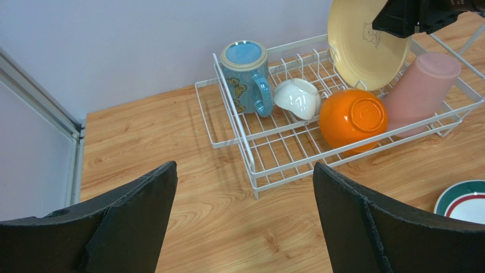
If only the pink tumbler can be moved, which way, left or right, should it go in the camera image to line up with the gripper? left
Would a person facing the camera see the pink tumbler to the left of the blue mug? yes
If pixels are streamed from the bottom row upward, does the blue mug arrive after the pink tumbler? yes
